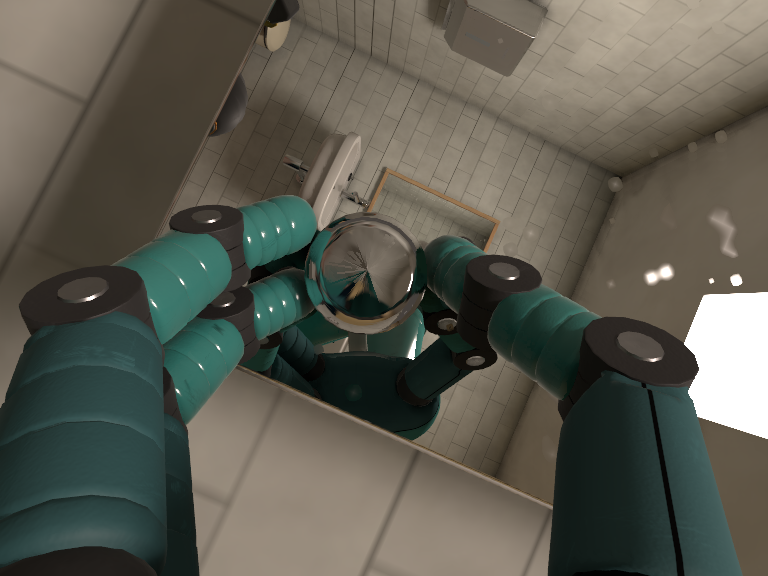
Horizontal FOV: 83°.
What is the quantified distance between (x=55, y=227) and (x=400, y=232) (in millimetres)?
280

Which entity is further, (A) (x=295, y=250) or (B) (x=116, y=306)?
(A) (x=295, y=250)

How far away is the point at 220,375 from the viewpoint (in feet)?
0.33

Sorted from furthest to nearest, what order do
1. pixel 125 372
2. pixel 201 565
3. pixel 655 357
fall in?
pixel 201 565 → pixel 655 357 → pixel 125 372

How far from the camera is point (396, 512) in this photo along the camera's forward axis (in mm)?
292

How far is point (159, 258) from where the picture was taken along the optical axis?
83mm

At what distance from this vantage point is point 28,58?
291 mm

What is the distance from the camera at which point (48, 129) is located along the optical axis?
0.29 metres

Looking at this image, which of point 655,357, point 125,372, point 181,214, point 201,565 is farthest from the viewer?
point 201,565

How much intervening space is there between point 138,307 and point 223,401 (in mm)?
237

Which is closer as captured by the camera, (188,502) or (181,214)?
(188,502)

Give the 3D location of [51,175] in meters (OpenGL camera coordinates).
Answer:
(-0.221, 0.075, -0.288)

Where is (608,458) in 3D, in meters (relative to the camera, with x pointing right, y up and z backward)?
(0.032, -0.024, -0.062)

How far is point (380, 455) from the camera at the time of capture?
0.962ft

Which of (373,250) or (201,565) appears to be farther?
(201,565)

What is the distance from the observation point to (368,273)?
0.11m

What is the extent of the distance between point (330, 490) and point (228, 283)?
23.2 centimetres

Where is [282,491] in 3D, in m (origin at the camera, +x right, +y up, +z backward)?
(-0.067, -0.135, -0.288)

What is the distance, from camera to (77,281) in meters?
0.07

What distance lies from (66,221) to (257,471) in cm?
20.8

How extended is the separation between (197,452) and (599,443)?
28.3 cm

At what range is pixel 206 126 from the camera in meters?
0.30

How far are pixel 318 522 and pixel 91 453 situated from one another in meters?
0.28
